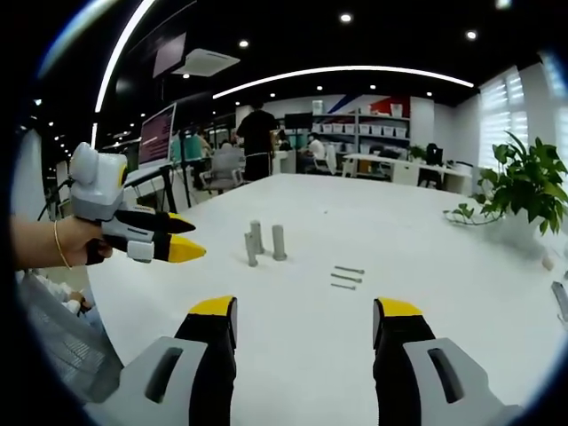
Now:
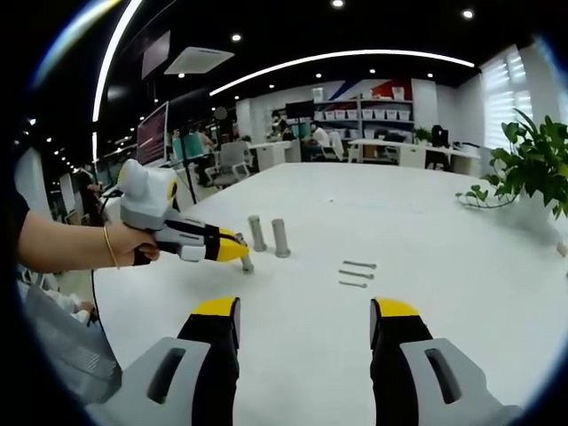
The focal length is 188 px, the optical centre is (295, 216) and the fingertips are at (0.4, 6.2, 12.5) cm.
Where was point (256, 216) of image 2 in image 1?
[258, 222]
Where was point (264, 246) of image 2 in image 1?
[262, 249]
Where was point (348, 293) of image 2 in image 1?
[340, 296]
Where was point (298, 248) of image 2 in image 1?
[294, 253]
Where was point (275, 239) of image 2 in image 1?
[274, 243]
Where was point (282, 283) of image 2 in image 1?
[279, 284]
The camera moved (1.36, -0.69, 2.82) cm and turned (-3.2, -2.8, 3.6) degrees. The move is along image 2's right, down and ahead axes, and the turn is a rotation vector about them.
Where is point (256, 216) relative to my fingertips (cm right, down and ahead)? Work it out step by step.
In image 1: (258, 222)
Lens distortion: too large to triangulate
Depth ≈ 31.6 cm
Right of the camera = (x - centre x) * depth / focal length = (256 - 295) * 31.6 / 188 = -6.6 cm
Down from the camera = (y - centre y) * depth / focal length = (216 - 216) * 31.6 / 188 = 0.0 cm
From the fingertips = (right, down, depth) - fingertips = (-6.6, 0.0, 31.6) - (0.4, 6.2, 12.5) = (-7.0, -6.2, 19.1) cm
Would the fingertips close on that exact spot? no
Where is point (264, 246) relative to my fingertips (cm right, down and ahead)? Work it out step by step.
In image 1: (262, 249)
Lens distortion: small
Corrected for the turn = (262, 249) rotated by (3.2, 2.8, -3.6) degrees = (273, 240)
Parallax in x = 273 - 264 = 9 px, too small to triangulate
Depth ≈ 33.5 cm
Right of the camera ≈ -5.8 cm
Down from the camera ≈ 5.3 cm
From the fingertips = (right, down, depth) - fingertips = (-5.8, 5.3, 33.5) - (0.4, 6.2, 12.5) = (-6.2, -0.9, 21.0) cm
Would the fingertips close on that exact spot? no
